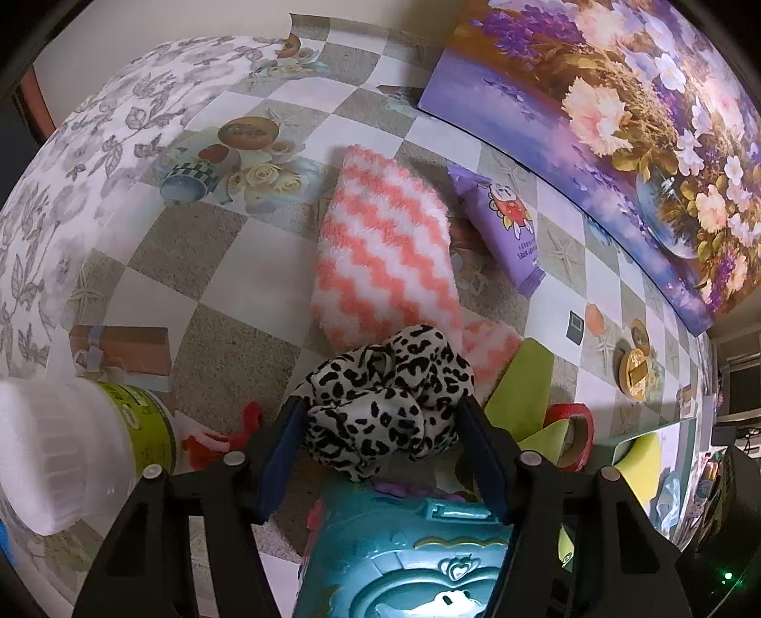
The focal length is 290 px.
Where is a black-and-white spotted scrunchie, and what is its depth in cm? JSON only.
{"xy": [379, 400], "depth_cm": 10.1}
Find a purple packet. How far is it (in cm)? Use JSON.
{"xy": [495, 211], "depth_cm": 16.1}
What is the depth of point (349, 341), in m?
0.130
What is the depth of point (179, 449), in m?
0.116
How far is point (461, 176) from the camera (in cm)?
16.6
